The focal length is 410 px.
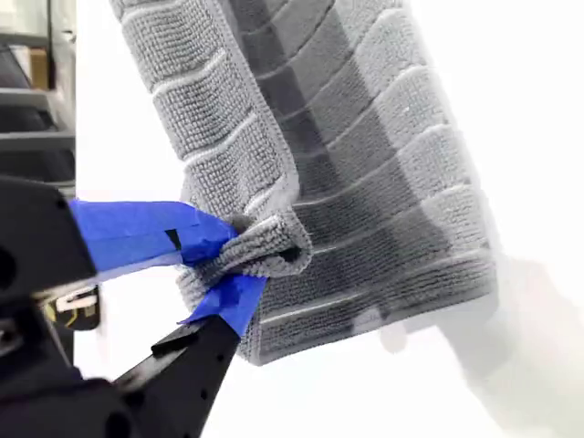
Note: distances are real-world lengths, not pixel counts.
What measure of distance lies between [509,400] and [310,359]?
0.12 meters

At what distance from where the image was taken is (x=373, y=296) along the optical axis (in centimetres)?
17.2

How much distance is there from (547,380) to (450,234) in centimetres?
6.4

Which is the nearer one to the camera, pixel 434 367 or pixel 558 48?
pixel 558 48

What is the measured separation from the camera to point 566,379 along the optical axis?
15.0cm

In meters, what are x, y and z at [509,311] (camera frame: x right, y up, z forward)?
(0.083, -0.036, 0.160)

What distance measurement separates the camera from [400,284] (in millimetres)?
167

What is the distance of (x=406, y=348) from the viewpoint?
0.20m

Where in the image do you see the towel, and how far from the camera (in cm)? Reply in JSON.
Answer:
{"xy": [365, 182], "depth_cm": 17.7}

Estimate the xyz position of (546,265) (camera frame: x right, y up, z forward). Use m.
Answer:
(0.090, -0.017, 0.149)

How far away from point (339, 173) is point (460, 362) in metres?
0.10

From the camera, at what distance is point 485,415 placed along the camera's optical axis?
17.2cm

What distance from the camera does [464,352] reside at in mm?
176

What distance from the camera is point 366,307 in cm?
17.2

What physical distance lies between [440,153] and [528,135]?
0.03 meters

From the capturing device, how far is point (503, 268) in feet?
0.52
